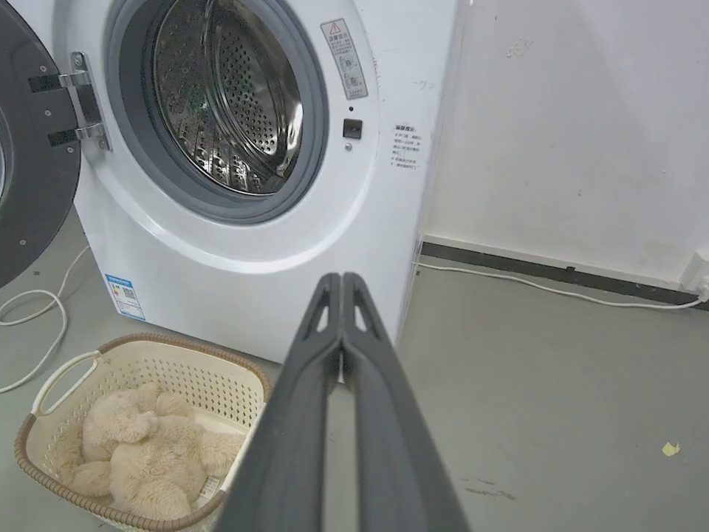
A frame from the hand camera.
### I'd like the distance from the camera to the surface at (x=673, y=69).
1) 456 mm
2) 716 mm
2

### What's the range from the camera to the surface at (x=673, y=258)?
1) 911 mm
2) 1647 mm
1

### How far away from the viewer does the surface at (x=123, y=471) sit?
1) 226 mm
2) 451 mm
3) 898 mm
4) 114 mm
2

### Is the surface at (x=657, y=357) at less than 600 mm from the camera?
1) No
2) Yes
1

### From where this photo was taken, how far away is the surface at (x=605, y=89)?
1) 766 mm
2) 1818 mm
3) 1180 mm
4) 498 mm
1

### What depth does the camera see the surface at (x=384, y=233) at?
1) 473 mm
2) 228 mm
1

